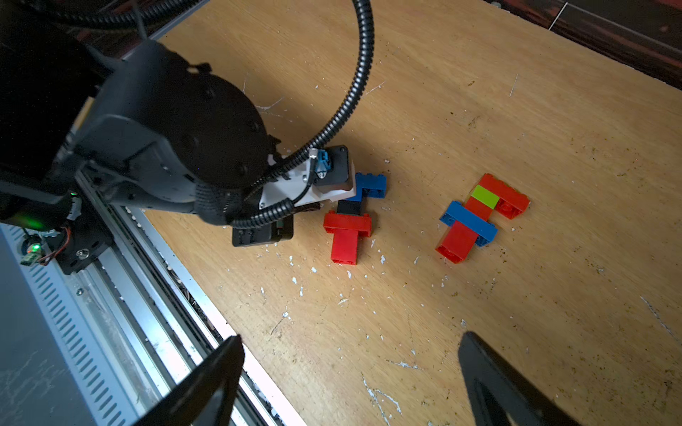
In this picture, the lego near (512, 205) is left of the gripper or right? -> right
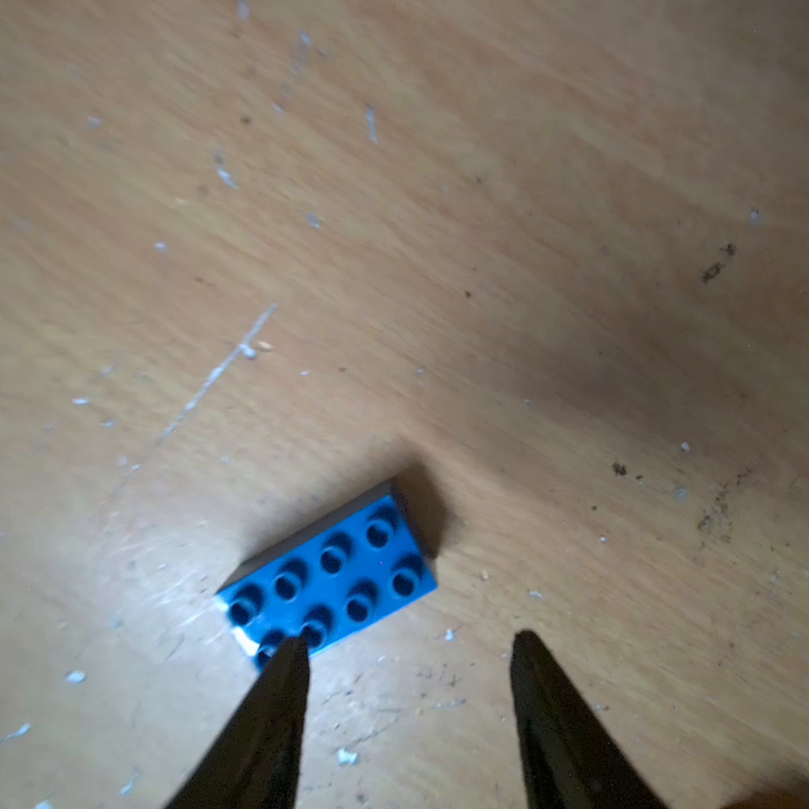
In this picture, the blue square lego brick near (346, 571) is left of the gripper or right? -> left
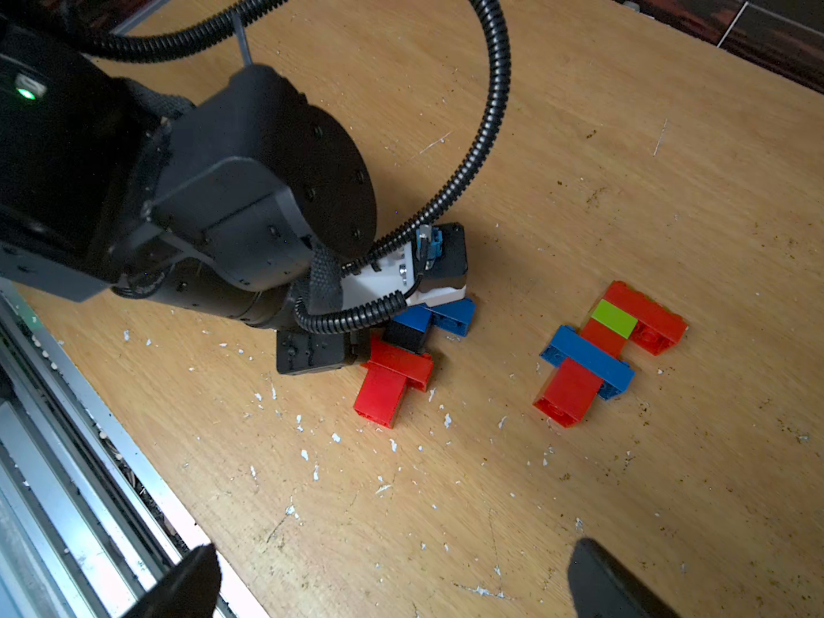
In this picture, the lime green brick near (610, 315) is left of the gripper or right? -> right
